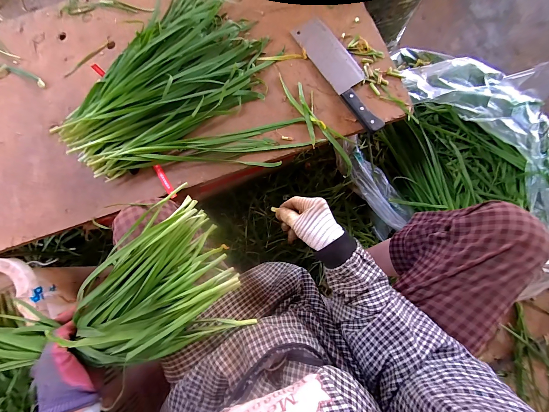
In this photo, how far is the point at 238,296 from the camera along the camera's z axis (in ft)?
1.308

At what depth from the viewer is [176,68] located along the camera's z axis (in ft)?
1.419

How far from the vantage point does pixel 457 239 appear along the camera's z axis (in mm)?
371

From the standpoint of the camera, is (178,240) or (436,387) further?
(178,240)

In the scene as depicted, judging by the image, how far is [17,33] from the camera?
524 millimetres

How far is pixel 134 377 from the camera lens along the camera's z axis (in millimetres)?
550

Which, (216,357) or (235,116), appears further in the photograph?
(235,116)

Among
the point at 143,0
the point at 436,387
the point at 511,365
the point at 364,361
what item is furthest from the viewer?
the point at 511,365

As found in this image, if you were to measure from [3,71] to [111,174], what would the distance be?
0.347 m

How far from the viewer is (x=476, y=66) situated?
0.575 meters

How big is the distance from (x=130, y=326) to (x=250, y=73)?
46.4 centimetres

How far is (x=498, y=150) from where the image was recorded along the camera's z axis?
567 mm

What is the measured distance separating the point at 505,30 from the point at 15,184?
5.511ft

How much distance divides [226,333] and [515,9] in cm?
162.1

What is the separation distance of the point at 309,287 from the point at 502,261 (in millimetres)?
285

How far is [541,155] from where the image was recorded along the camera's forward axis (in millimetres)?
495

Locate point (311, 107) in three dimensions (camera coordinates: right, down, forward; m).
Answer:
(0.072, -0.191, 0.462)

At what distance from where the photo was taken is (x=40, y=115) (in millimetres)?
471

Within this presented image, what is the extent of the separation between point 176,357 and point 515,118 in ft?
2.572

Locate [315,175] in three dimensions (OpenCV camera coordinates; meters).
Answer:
(0.126, -0.094, 0.743)

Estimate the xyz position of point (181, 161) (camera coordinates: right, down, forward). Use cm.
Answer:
(-17.1, -8.2, 44.0)

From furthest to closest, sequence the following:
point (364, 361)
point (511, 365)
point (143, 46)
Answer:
point (511, 365) > point (143, 46) > point (364, 361)

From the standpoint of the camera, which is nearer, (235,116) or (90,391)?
(90,391)
